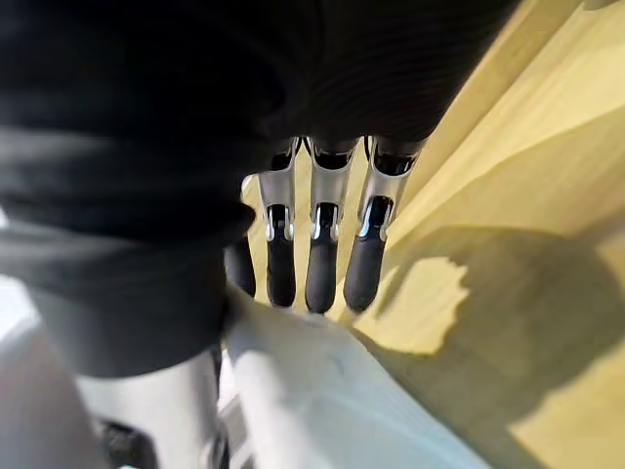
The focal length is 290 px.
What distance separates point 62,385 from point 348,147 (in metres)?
0.11

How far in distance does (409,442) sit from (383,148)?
77 millimetres

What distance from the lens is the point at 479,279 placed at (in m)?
0.07

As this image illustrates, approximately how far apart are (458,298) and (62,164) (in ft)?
0.27

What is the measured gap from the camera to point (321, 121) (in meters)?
0.07

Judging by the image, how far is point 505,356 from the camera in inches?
2.17

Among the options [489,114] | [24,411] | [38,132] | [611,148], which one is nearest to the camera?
[38,132]

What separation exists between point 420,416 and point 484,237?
0.151 feet

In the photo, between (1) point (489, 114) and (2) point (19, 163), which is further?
(1) point (489, 114)

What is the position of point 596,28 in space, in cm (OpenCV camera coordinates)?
(7.3, -5.4, 7.0)

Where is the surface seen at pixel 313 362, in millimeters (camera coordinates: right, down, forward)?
(2, 25, 63)

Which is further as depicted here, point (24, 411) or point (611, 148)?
point (24, 411)

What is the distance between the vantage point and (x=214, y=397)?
62 mm

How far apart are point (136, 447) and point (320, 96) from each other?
0.249 ft

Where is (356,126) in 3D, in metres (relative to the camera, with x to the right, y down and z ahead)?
(0.012, -0.028, 0.069)

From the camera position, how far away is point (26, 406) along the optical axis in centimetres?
7.8

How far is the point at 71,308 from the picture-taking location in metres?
0.05

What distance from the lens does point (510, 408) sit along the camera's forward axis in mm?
50

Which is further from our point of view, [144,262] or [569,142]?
[569,142]

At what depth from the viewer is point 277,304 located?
5.28 inches

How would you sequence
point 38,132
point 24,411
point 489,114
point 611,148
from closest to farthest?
point 38,132 → point 611,148 → point 24,411 → point 489,114

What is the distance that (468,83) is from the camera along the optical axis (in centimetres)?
11.2
